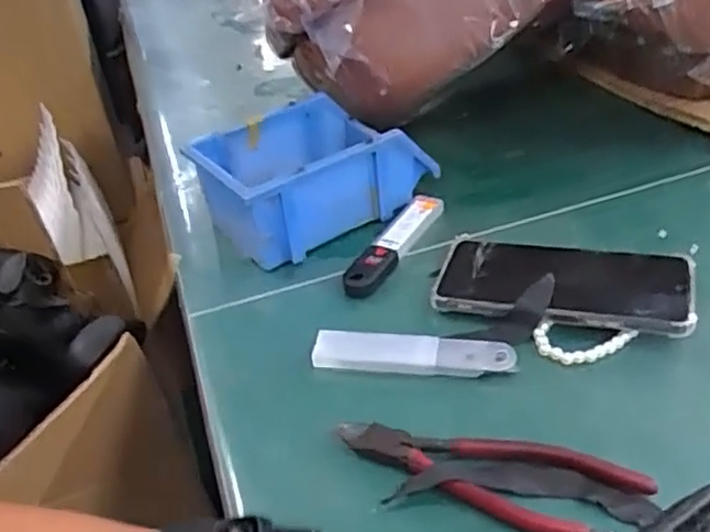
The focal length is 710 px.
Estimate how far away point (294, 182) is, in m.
0.570
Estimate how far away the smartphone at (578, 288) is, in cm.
50.1
